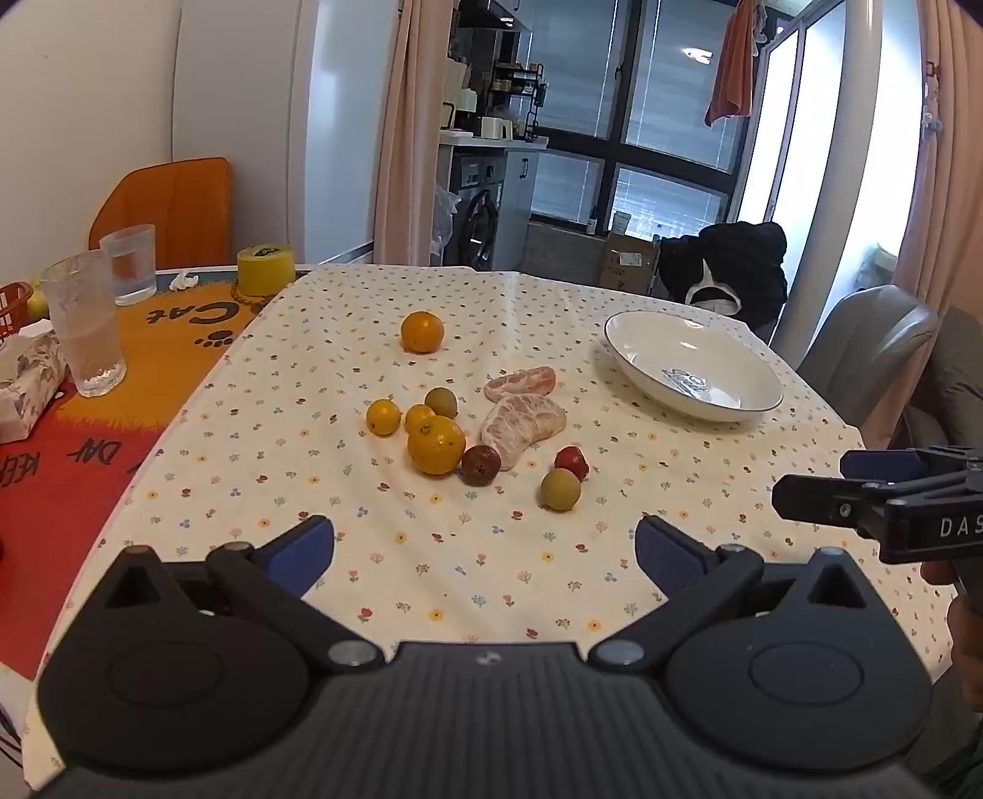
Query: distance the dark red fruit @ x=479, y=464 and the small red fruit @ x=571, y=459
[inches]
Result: 2.5 inches.
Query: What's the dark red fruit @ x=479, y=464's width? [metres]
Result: 0.026 metres.
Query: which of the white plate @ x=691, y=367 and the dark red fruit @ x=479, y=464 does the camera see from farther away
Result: The white plate.
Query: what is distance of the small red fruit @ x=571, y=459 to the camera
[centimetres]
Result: 30.8 centimetres.
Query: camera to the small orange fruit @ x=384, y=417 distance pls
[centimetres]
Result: 32.3 centimetres.
